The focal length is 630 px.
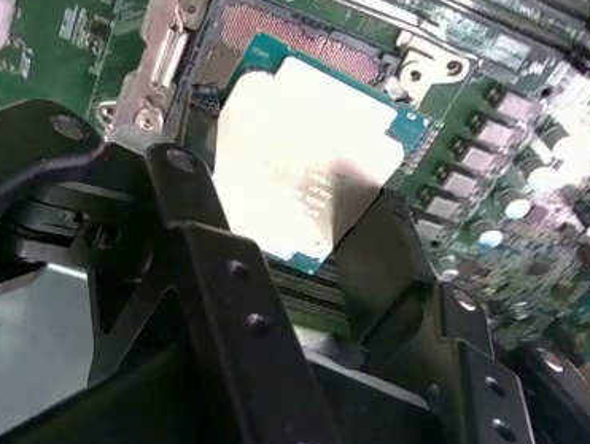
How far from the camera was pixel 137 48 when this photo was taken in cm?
18.7

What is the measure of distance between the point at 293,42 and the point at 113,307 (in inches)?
4.22

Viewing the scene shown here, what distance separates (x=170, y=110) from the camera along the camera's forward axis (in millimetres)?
195

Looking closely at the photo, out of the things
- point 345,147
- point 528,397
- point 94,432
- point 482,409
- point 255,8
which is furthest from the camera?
point 255,8

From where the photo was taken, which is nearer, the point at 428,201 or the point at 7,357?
the point at 7,357

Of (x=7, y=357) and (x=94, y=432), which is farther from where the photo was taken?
(x=7, y=357)

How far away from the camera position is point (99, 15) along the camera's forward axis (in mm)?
181

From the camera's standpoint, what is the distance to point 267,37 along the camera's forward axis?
142mm

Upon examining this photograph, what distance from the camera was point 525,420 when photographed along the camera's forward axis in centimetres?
9.7

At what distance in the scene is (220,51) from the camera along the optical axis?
0.186 m

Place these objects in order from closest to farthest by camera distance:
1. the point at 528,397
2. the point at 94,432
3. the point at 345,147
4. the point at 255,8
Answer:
the point at 94,432 → the point at 528,397 → the point at 345,147 → the point at 255,8

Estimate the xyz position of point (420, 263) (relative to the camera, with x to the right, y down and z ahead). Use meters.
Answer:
(0.027, 0.009, 0.137)

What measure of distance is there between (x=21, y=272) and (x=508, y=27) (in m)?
0.154

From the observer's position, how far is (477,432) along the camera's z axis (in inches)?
3.45

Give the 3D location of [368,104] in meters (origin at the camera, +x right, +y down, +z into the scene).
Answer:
(0.017, -0.027, 0.147)

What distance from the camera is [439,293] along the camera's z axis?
12.6 centimetres

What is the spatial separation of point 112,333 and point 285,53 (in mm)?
74

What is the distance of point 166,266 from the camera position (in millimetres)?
91

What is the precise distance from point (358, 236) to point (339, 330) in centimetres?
10.8

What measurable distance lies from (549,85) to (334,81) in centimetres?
9.4

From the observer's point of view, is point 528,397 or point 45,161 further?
point 528,397

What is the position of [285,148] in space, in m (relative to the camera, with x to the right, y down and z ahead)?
(-0.002, -0.017, 0.148)

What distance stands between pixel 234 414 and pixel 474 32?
0.516 feet
